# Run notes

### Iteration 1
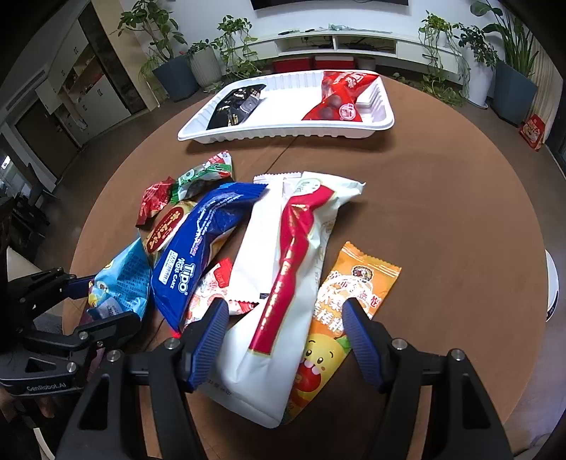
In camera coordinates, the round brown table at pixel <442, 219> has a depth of 0.140 m.
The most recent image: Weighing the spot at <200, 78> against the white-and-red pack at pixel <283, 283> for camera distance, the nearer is the white-and-red pack at pixel <283, 283>.

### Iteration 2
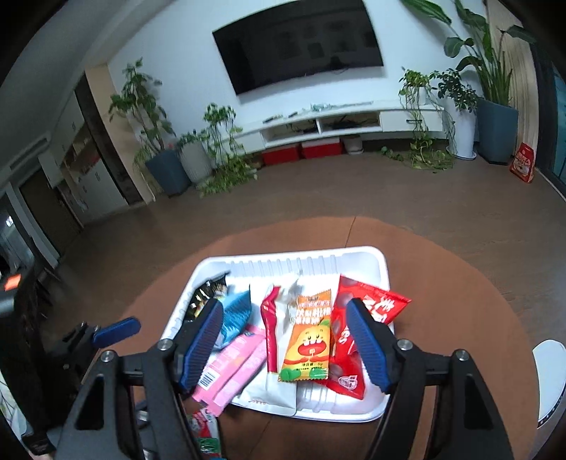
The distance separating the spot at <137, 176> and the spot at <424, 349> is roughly 2.864 m.

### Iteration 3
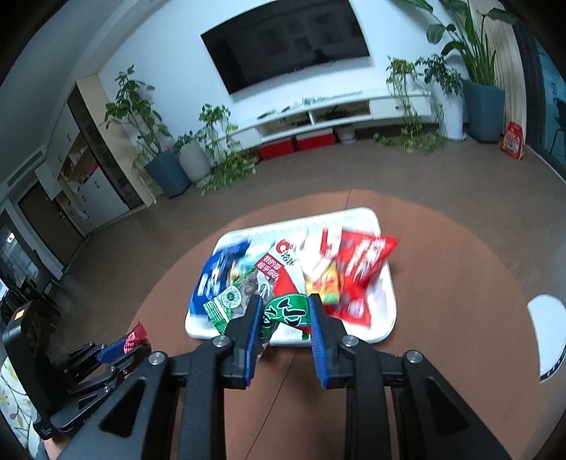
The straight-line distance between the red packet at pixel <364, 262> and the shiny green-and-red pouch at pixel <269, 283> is 0.120 m.
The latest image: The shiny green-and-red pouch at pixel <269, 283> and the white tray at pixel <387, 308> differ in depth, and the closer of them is the shiny green-and-red pouch.
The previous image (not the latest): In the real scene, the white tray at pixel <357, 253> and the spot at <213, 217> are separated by 1.401 m, point to point.
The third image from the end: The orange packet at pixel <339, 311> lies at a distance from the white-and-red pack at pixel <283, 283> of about 0.043 m.
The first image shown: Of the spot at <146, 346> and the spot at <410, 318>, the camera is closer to the spot at <410, 318>.
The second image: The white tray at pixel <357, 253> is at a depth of 0.250 m.
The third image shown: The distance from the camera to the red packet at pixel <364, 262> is 0.209 m.
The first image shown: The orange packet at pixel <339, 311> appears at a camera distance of 0.122 m.
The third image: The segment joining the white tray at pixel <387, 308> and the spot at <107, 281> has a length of 2.301 m.
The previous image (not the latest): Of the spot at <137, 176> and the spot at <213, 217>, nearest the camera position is the spot at <213, 217>.
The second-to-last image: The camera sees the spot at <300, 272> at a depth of 0.278 m.
